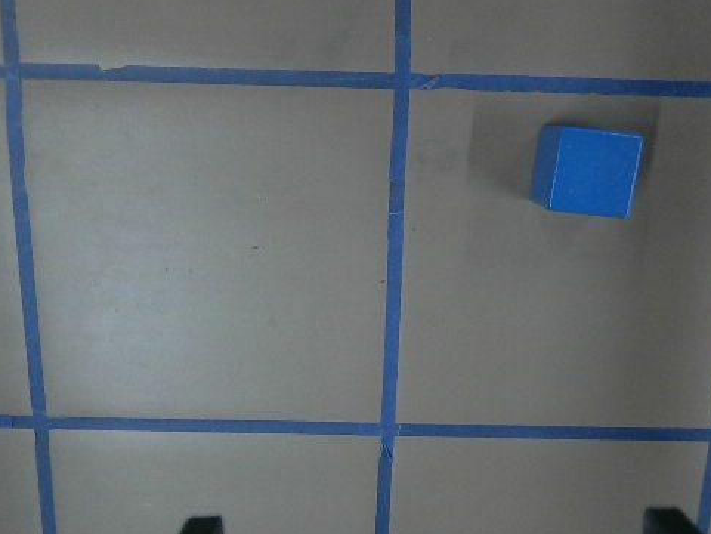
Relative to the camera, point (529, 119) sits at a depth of 444 millimeters.
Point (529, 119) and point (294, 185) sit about 159 millimeters from each other.
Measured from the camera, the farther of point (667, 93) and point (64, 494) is point (64, 494).
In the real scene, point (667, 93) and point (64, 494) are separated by 503 millimeters, point to point.
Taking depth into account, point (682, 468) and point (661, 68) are 284 millimeters apart.
